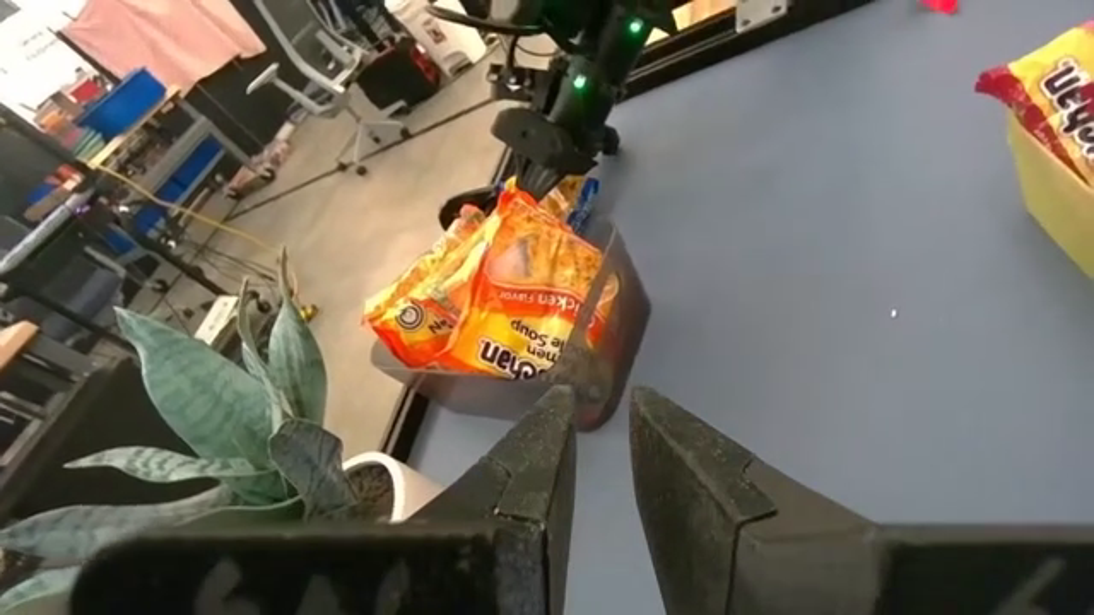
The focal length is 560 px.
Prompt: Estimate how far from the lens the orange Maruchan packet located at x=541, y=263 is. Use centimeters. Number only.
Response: 35.5

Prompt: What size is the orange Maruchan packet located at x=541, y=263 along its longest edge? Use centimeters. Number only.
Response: 11.0

